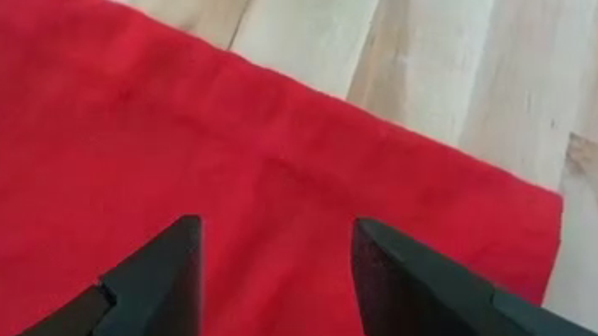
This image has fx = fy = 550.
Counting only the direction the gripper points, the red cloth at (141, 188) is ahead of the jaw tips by 3 in.
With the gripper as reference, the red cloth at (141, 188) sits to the left.
